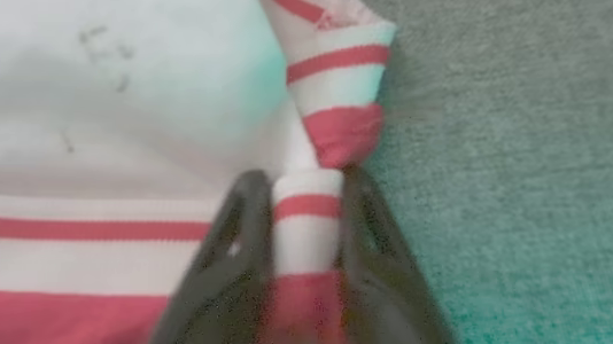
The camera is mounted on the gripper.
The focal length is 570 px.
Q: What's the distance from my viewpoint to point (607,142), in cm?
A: I'd estimate 9.7 cm.
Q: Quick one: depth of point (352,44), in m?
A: About 0.104 m from the camera.
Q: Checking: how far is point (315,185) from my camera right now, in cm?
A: Its depth is about 9.3 cm.
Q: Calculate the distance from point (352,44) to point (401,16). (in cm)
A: Around 1.6 cm.
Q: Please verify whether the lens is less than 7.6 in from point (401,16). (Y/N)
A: Y.
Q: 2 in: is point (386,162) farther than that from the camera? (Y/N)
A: Y.
